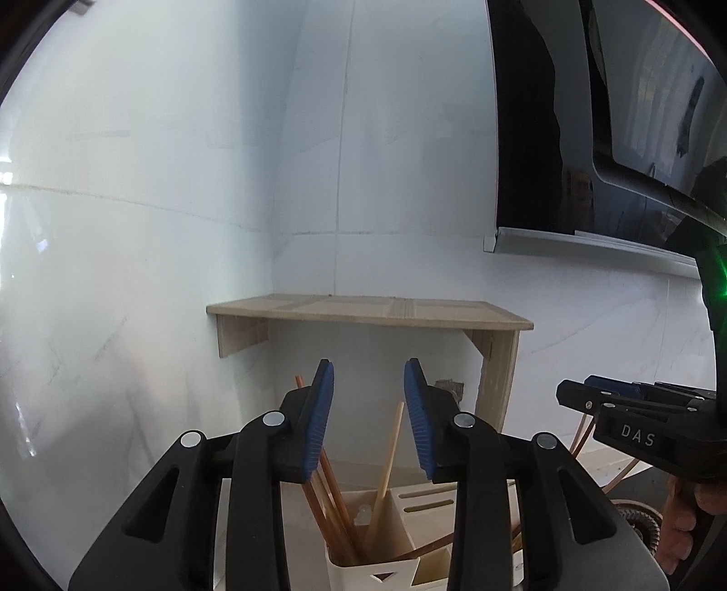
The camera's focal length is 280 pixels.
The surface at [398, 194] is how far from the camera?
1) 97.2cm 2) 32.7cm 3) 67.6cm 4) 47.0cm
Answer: 2
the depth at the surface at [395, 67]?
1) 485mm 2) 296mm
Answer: 2
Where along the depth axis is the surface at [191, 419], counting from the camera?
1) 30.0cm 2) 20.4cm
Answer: 2
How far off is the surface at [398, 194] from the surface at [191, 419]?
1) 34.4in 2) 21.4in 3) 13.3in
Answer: 3
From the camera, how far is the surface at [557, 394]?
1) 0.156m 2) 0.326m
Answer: 1
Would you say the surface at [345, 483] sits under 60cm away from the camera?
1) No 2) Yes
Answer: 2
